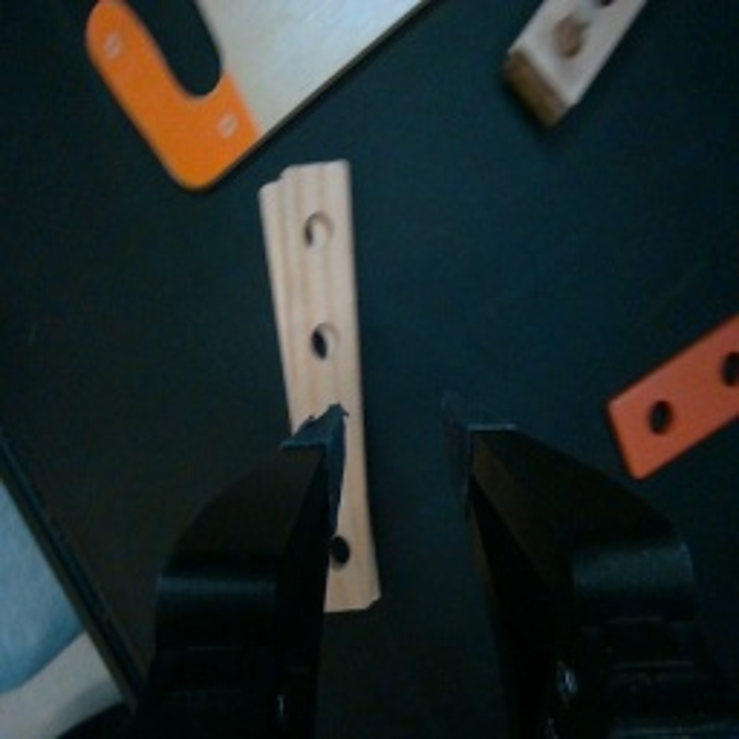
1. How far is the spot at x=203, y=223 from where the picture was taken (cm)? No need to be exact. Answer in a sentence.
In this image, the depth of the spot at x=203, y=223 is roughly 20 cm.
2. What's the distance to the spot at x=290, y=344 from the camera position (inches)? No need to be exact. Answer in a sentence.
Along the camera's viewing axis, the spot at x=290, y=344 is 8 in out.
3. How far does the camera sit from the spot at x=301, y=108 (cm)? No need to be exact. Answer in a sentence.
From the viewpoint of this photo, the spot at x=301, y=108 is 20 cm away.
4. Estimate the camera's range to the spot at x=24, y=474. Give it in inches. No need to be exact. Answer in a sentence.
Relative to the camera, the spot at x=24, y=474 sits at a depth of 8 in.
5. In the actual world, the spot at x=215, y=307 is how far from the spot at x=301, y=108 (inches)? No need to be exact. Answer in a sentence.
Between the spot at x=215, y=307 and the spot at x=301, y=108, the distance is 3 in.
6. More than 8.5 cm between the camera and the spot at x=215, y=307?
yes
